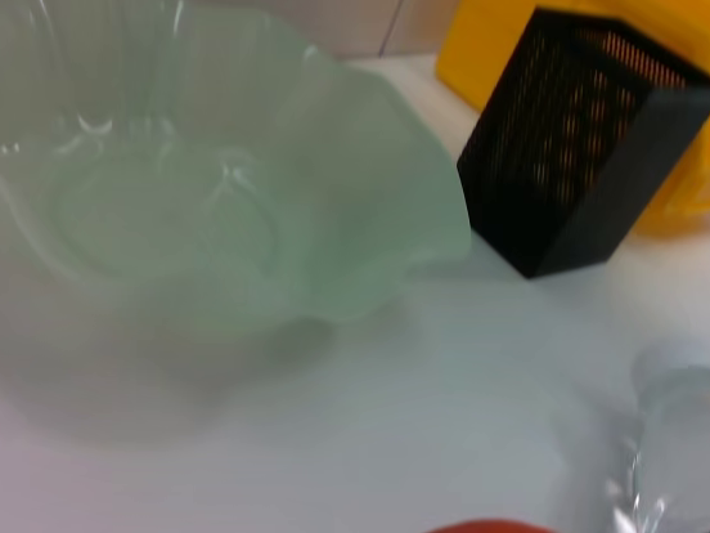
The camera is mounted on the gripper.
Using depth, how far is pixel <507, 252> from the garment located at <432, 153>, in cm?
not in view
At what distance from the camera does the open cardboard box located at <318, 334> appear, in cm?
not in frame
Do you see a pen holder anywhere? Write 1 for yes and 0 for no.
1
